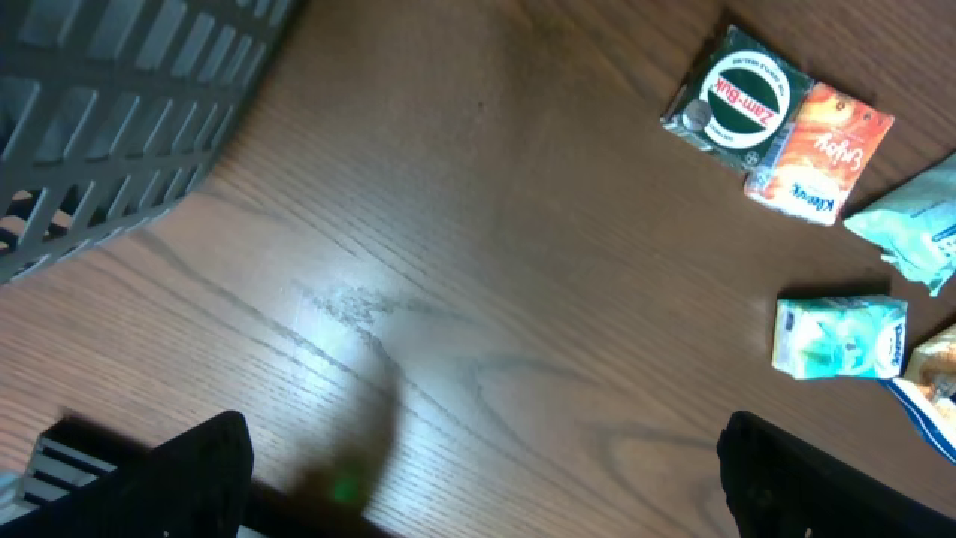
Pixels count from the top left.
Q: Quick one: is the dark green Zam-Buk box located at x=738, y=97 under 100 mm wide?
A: yes
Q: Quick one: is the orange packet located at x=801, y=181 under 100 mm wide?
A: yes
